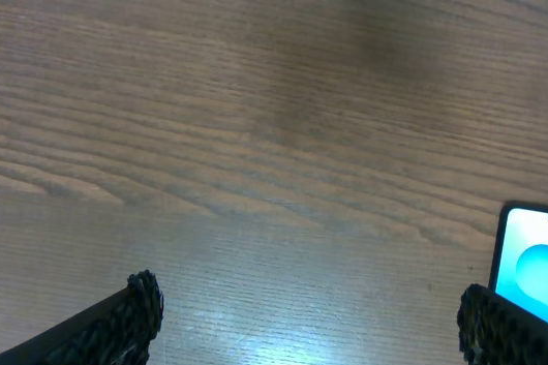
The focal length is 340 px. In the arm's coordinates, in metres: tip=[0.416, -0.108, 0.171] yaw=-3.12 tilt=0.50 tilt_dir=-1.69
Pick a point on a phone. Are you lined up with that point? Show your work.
Phone: pixel (544, 232)
Going straight down, the gripper lands at: (293, 235)
Offset right in the image ≈ 0.206 m
Offset up in the image ≈ 0.005 m
Image right, in the arm's axes = (cos(yaw), sin(yaw)) = (cos(-3.12), sin(-3.12)) = (-1.000, -0.022)
Image up, in the arm's axes = (-sin(yaw), cos(yaw)) = (0.022, -1.000)
Move = offset right × image right + offset up × image up = 0.206 × (-1.000, -0.022) + 0.005 × (0.022, -1.000) = (-0.206, -0.010) m
Goal = tip + move = (0.416, -0.108) + (-0.206, -0.010) = (0.210, -0.118) m
Distance to move = √((-0.206)² + (-0.010)²) = 0.206 m
Lined up (within 0.02 m)? 0.206 ≥ 0.02, so no
